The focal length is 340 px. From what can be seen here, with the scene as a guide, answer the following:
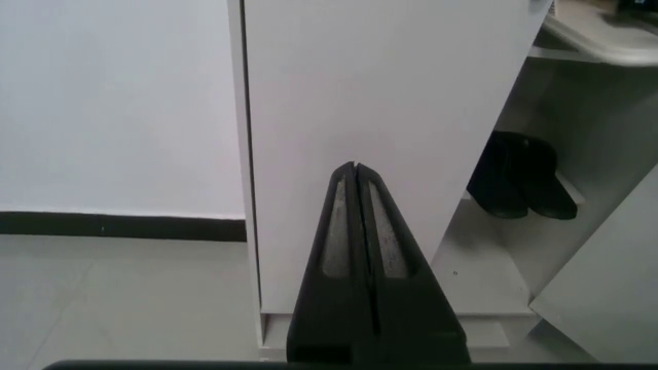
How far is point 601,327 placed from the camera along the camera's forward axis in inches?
20.47

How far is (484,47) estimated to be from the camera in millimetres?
285

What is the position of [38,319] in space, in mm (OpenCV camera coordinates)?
(-576, 260, 668)

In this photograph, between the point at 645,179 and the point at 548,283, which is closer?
the point at 645,179

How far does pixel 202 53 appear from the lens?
0.564m

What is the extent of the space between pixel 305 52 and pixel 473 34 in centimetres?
14.0

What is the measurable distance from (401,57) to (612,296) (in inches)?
19.54

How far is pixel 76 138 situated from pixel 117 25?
0.260m

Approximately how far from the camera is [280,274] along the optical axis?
0.470 meters

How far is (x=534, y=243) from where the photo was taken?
637 millimetres

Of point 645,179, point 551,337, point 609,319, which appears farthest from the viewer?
point 551,337

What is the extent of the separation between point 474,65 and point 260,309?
1.452ft

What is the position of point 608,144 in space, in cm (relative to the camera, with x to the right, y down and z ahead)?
(41.7, -6.6, 49.0)

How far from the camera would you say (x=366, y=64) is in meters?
0.286

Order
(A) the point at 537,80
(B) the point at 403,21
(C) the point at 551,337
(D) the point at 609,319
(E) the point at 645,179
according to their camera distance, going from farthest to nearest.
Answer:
(C) the point at 551,337, (A) the point at 537,80, (D) the point at 609,319, (E) the point at 645,179, (B) the point at 403,21

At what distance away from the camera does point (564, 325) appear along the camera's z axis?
1.862 feet

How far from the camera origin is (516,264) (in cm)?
68.6

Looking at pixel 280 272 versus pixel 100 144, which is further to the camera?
pixel 100 144

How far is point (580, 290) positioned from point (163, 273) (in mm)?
810

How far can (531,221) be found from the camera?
0.646 meters

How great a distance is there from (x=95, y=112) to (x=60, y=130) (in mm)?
90

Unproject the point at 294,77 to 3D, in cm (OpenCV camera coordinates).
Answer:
(-2.7, -9.6, 28.8)

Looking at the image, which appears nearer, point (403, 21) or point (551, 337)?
point (403, 21)
